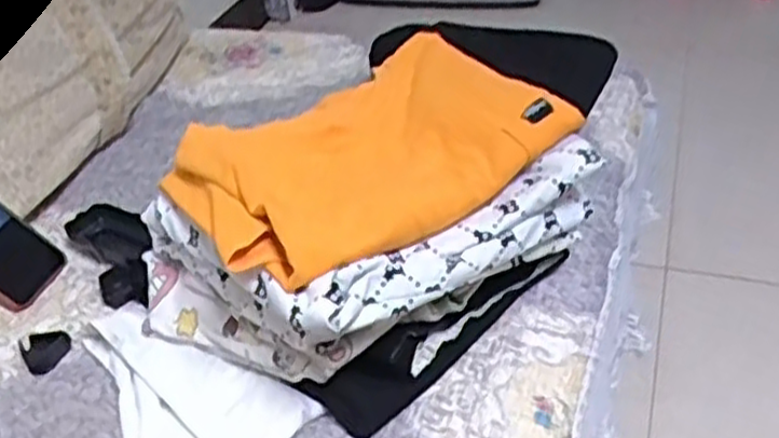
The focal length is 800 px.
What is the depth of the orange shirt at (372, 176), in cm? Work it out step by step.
Edge pixels: (217, 254), (575, 107)
Real size ≈ 28.5 cm
Size in the image = sqrt((575 - 217)^2 + (254 - 107)^2) = 387 px
Depth = focal length * real size / size in the image = 800 * 28.5 / 387 = 58.9 cm
